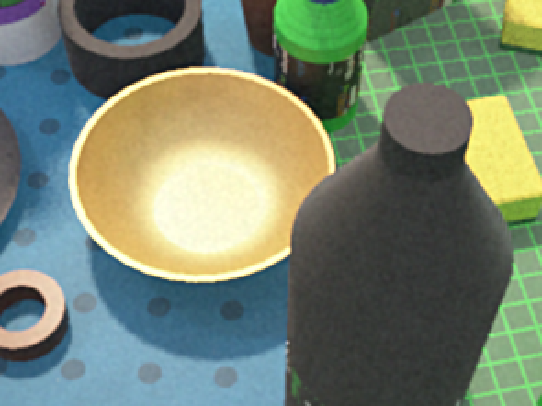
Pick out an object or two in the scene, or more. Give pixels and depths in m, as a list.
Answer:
- bottle [320,41]: 0.659 m

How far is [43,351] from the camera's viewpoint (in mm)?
630

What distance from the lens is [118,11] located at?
0.79 metres

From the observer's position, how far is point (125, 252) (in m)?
0.64

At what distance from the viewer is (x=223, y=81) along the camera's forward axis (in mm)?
702

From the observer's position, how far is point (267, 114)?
70.2 cm

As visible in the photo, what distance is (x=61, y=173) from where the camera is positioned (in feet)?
2.33

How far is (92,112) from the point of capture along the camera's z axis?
2.430ft

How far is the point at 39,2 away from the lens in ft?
2.42
